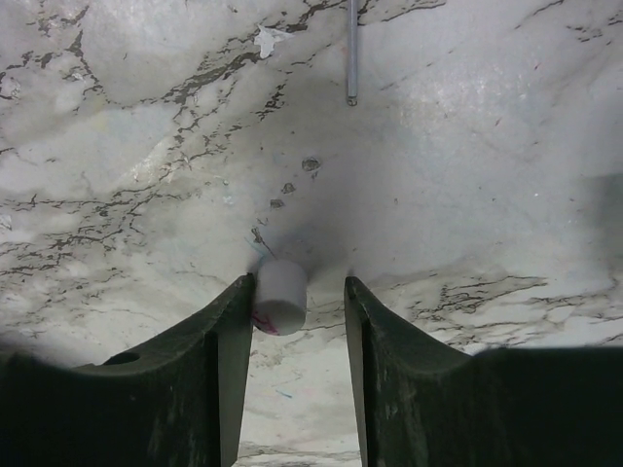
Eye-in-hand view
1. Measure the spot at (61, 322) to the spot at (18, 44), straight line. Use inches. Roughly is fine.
5 inches
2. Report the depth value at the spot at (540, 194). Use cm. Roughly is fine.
12 centimeters
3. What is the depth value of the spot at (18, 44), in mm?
106 millimeters
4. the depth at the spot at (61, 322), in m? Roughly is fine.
0.18 meters
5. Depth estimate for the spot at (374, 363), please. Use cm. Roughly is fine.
9 centimeters
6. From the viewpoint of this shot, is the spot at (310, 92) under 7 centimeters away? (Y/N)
N
